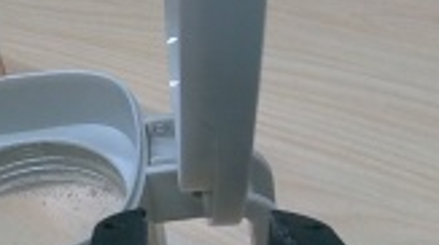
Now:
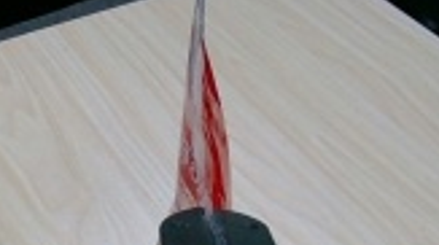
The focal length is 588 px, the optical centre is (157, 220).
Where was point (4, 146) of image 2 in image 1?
out of view
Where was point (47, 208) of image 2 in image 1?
out of view
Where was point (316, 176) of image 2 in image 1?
out of view
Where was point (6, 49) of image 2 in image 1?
out of view
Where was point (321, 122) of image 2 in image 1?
out of view
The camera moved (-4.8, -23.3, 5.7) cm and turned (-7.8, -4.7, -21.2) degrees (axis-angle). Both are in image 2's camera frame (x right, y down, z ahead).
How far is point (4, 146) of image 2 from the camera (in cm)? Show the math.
Match in image 1: out of view, so can't triangulate
Depth ~ 38.4 cm
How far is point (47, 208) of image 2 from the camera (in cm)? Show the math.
Match in image 1: out of view, so can't triangulate
Depth ~ 35.5 cm
